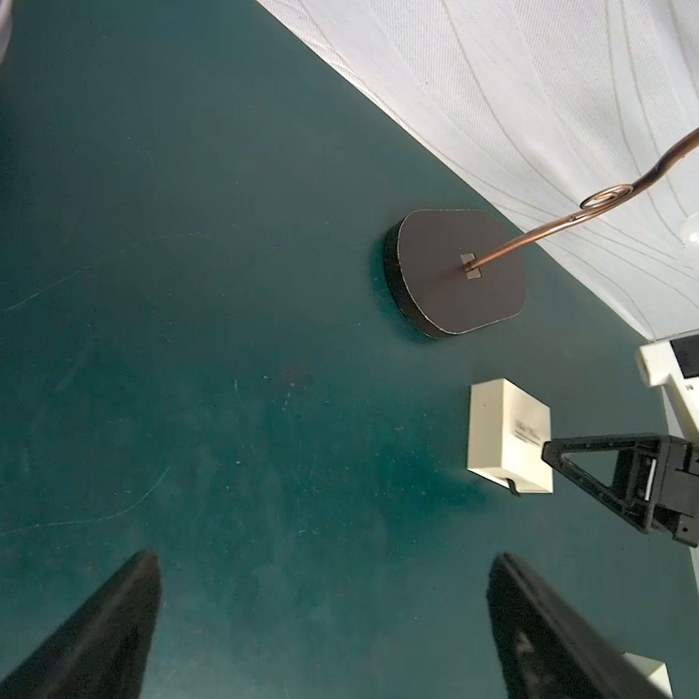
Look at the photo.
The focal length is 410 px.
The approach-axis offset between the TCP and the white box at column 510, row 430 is 229 mm.
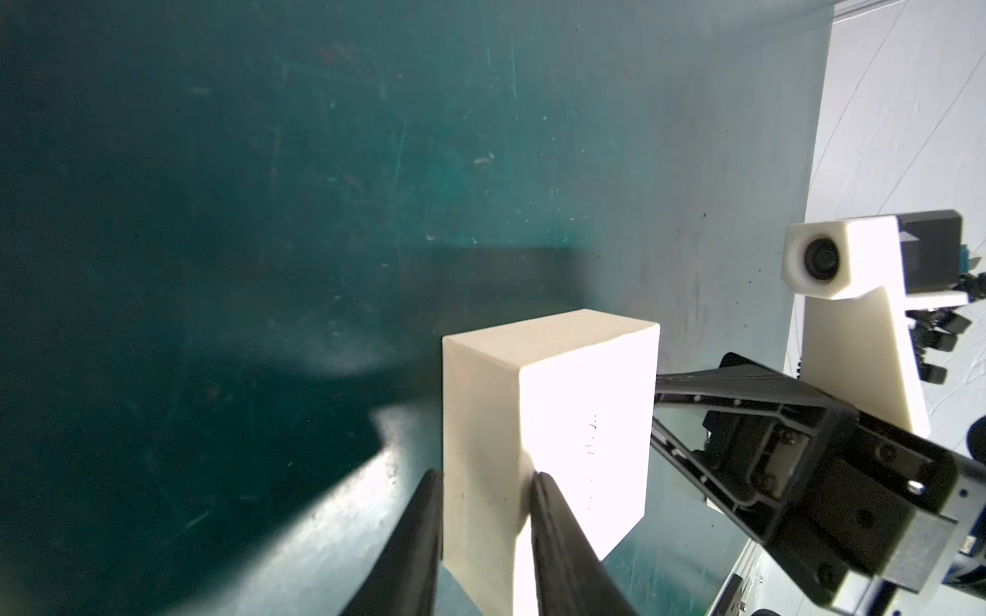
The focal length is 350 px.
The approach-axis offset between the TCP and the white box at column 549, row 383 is 12 mm.
